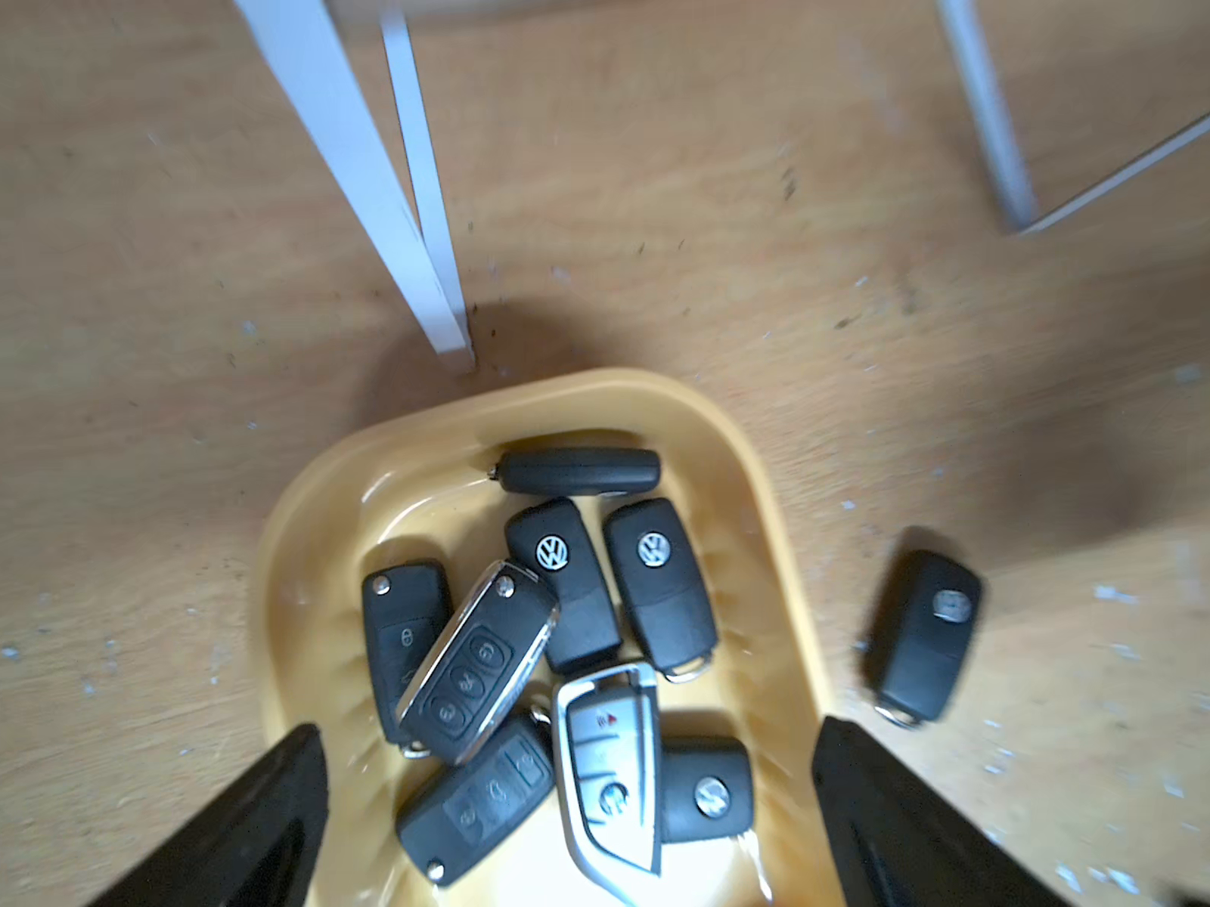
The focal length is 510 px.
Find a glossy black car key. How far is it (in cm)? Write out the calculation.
Position in the image: (649, 552)
Endpoints: (632, 504), (692, 678)
Apparent span = √((692 - 632)² + (678 - 504)²) = 184 px
Real span ≈ 7.2 cm
Depth = focal length × real span / apparent span = 510 × 7.2 / 184 = 20.0 cm
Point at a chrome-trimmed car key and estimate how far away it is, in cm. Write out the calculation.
Position in the image: (604, 707)
Endpoints: (558, 790), (658, 782)
Apparent span = √((658 - 558)² + (790 - 782)²) = 100 px
Real span ≈ 3.6 cm
Depth = focal length × real span / apparent span = 510 × 3.6 / 100 = 18.4 cm
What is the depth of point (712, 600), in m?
0.21
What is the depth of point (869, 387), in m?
0.24
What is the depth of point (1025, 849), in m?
0.22
